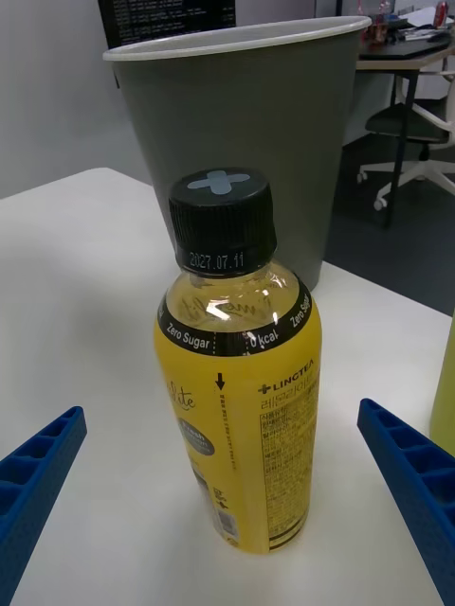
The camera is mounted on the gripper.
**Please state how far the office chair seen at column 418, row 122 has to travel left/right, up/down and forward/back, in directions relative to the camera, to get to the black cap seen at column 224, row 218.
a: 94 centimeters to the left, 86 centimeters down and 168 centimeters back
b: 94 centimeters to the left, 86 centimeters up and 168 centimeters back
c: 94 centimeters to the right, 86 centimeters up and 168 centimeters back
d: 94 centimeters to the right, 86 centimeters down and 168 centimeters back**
a

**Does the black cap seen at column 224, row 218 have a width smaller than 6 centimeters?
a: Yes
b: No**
a

